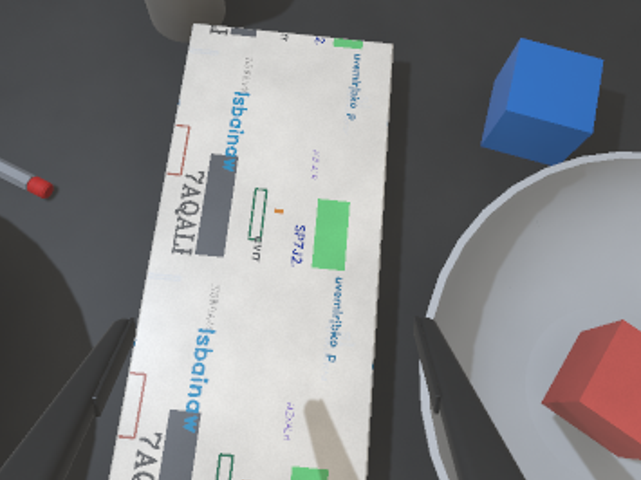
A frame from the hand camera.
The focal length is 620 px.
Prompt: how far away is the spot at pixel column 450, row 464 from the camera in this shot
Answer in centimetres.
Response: 24.0 cm

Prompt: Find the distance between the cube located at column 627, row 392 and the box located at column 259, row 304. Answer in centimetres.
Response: 14.7 cm

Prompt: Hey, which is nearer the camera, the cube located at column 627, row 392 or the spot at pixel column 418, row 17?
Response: The cube located at column 627, row 392

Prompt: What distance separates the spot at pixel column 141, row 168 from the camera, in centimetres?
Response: 30.0 cm

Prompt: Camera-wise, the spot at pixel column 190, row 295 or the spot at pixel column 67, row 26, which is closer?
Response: The spot at pixel column 190, row 295

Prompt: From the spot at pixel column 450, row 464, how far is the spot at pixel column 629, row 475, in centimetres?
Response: 8.7 cm

